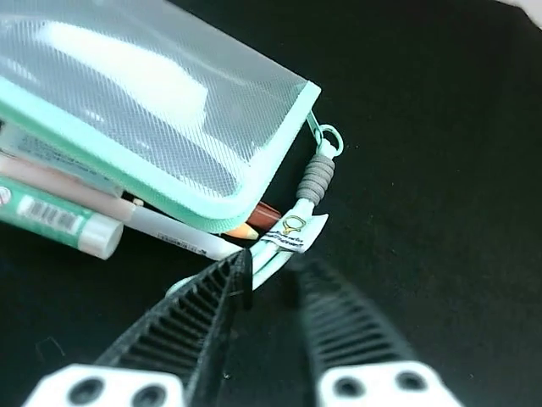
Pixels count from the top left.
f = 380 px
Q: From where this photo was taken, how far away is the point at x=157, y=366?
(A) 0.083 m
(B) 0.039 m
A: A
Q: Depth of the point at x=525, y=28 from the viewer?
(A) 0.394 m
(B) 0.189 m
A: A
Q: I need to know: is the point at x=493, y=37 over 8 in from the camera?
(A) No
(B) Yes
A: B
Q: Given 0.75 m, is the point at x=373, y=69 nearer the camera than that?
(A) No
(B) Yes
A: B
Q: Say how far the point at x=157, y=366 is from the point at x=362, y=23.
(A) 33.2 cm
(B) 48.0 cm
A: A
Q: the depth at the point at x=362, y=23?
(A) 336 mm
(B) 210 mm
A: A
